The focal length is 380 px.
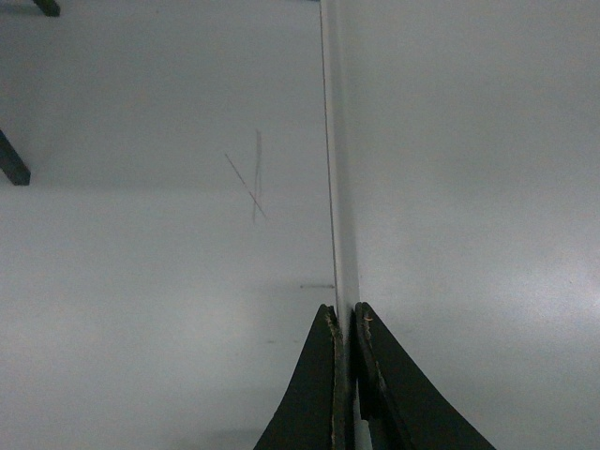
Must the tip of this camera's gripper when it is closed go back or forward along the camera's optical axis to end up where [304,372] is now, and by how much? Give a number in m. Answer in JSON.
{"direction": "back", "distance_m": 0.027}

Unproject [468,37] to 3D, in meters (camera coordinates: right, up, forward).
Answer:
(0.061, 0.075, 0.144)

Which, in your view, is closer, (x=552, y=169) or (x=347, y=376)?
(x=347, y=376)

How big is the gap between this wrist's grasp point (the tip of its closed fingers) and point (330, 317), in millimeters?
12

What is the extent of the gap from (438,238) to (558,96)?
0.243 ft

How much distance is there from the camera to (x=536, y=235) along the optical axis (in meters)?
0.117

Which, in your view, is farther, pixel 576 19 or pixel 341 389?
pixel 576 19

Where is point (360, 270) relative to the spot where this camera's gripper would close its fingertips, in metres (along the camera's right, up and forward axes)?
(0.008, 0.011, 0.025)

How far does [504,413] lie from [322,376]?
0.216ft

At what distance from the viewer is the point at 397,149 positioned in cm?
12.6

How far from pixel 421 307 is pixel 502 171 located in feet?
0.171

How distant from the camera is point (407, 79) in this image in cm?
13.4

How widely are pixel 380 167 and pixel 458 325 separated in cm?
5.5

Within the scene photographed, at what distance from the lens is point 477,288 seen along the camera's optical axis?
11.0 cm

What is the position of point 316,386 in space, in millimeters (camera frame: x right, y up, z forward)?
(1, -28, 70)

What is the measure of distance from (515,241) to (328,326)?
6.8 centimetres

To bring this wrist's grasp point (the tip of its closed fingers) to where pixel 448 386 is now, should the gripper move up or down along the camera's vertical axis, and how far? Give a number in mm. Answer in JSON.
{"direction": "down", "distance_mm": 21}

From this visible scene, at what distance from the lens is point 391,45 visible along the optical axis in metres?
0.138

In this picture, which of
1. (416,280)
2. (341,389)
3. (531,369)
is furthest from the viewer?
(416,280)

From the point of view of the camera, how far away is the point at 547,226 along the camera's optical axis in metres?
0.119

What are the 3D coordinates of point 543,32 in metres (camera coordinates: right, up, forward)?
(0.091, 0.079, 0.147)

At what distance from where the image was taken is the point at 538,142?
12.8cm

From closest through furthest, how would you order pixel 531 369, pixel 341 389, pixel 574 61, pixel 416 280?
pixel 341 389 → pixel 531 369 → pixel 416 280 → pixel 574 61

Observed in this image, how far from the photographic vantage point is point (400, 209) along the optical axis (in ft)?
0.400

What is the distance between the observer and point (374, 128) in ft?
0.426

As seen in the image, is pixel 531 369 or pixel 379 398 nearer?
pixel 379 398

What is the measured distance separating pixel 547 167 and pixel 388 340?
0.289 ft
